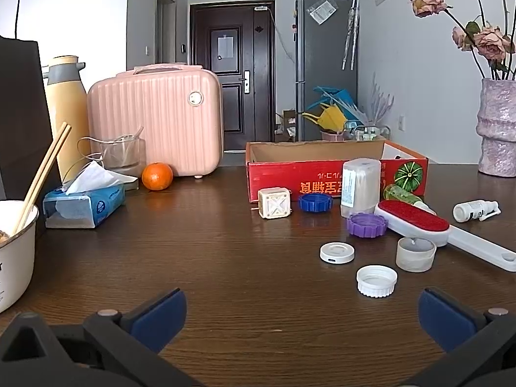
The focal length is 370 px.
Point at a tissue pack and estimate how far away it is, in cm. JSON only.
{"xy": [86, 208], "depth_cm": 47.9}
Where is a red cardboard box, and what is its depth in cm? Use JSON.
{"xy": [301, 167], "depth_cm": 59.6}
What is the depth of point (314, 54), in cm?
309.6
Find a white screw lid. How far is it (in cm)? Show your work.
Position in the image: (336, 253)
Edges: (319, 253), (354, 253)
Apparent span = 354 - 319 = 35 px
True span ≈ 4.0 cm
Depth = focal length * true span / apparent span = 370 * 4.0 / 35 = 42.3 cm
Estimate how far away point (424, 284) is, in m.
0.36
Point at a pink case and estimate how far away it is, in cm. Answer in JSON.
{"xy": [173, 100], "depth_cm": 69.7}
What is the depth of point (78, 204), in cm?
47.5
